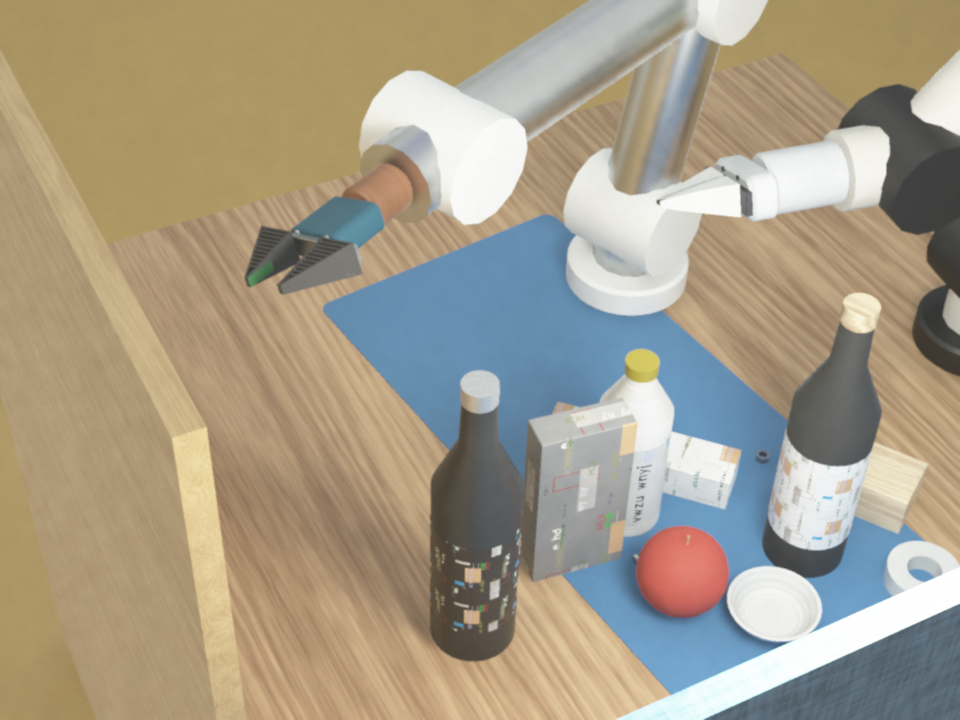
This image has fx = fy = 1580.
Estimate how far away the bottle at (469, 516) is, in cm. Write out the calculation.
True size ≈ 7.4 cm
Endpoints: (430, 516), (521, 516)
Size in pixels = 521 − 430 = 91 px
Distance from the camera = focal length × true size ÷ size in pixels = 1580 × 7.4 ÷ 91 = 128.5 cm
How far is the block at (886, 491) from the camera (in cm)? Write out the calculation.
True size ≈ 7.2 cm
Endpoints: (874, 523), (901, 454)
Size in pixels = √((901 − 874)² + (523 − 454)²) = 74 px
Distance from the camera = focal length × true size ÷ size in pixels = 1580 × 7.2 ÷ 74 = 153.7 cm
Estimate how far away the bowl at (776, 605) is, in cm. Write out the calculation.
True size ≈ 8.2 cm
Endpoints: (728, 605), (820, 605)
Size in pixels = 820 − 728 = 92 px
Distance from the camera = focal length × true size ÷ size in pixels = 1580 × 8.2 ÷ 92 = 140.8 cm
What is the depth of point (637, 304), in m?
1.708
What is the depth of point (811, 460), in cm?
136.2
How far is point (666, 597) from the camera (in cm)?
138.1
